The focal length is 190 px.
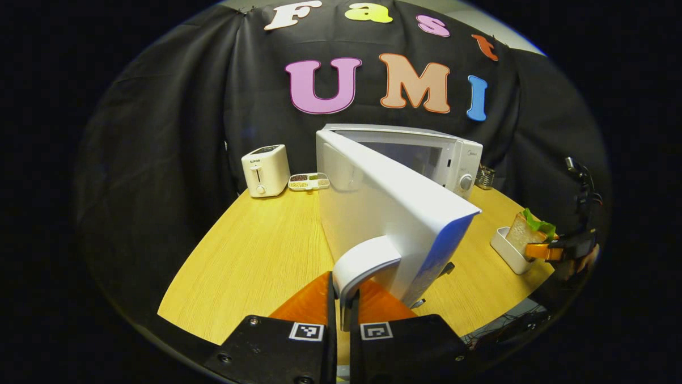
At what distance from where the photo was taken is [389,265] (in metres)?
0.10

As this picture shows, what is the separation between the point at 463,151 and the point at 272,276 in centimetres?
52.8

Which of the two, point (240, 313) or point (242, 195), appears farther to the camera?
point (242, 195)

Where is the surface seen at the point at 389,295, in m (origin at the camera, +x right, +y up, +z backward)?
(0.032, -0.078, -0.098)

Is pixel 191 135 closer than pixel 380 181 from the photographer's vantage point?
No

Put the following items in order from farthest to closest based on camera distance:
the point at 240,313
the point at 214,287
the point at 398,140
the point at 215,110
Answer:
the point at 215,110
the point at 398,140
the point at 214,287
the point at 240,313

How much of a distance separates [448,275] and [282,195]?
0.57 meters

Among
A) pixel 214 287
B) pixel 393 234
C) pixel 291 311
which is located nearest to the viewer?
pixel 291 311

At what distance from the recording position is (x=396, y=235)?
0.341ft

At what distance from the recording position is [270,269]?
302 millimetres

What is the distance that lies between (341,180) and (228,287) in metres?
0.30

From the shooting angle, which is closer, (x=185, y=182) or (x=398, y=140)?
(x=398, y=140)

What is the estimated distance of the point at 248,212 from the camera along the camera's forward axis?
1.624 ft

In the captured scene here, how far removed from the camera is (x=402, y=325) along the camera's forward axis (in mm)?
61

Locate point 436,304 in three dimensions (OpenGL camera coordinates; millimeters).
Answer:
(164, -214, -218)

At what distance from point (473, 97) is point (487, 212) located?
66.1 cm

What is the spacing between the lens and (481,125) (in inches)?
26.86

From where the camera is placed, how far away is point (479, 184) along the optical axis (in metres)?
0.68

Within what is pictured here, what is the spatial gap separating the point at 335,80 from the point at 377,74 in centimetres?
17.8

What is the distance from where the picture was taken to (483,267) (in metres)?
0.27

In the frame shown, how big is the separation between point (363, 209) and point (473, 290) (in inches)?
12.42

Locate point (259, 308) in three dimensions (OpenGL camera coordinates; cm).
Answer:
(-13.3, -21.3, -21.4)

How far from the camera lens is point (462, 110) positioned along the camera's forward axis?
2.139 feet
